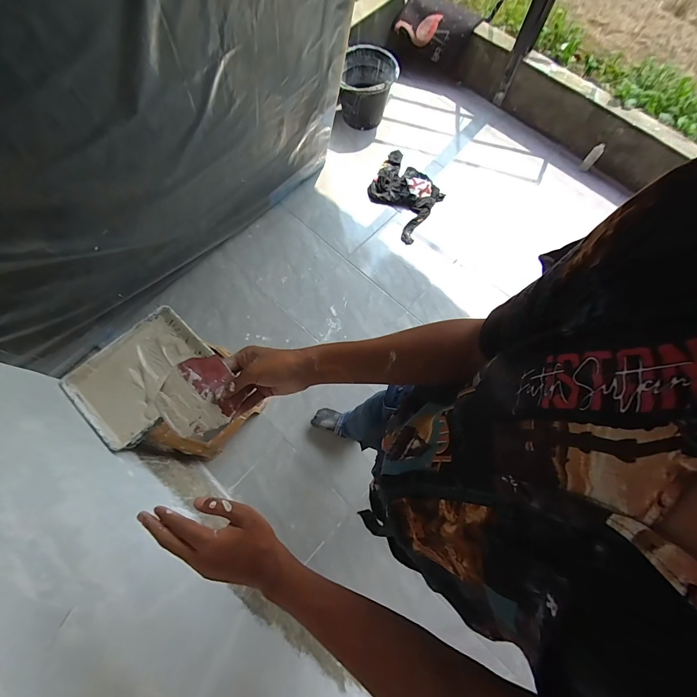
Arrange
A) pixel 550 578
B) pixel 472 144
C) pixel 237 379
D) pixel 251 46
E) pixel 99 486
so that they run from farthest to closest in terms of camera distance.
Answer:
pixel 472 144, pixel 251 46, pixel 99 486, pixel 237 379, pixel 550 578

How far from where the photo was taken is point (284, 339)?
1.50m

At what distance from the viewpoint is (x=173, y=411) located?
43.8cm

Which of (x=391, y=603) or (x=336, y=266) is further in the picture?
(x=336, y=266)

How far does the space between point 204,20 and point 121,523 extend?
113.7cm

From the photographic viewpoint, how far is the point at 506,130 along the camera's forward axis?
5.974 feet

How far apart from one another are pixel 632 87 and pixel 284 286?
1.88 meters

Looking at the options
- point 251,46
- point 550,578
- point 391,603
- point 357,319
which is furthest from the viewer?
point 357,319

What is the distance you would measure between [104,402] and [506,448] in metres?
1.06

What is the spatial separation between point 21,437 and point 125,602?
0.37 m

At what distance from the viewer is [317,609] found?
0.38 metres

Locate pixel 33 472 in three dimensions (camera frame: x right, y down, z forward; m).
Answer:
(-0.564, 0.222, 0.612)

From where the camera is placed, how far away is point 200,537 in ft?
1.22

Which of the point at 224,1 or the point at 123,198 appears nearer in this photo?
the point at 224,1

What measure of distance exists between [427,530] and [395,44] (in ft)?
7.84

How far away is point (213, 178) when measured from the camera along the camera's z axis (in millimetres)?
1239

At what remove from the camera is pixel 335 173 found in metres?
1.73

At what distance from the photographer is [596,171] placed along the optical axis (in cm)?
166.4

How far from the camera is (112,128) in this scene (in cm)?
82.9

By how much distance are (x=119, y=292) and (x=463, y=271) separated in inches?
57.30

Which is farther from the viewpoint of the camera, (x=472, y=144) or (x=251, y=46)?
(x=472, y=144)

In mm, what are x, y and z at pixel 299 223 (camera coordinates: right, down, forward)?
(-244, -619, 1686)

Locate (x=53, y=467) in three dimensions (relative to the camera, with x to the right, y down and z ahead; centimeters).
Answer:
(-57.7, 23.2, 66.8)
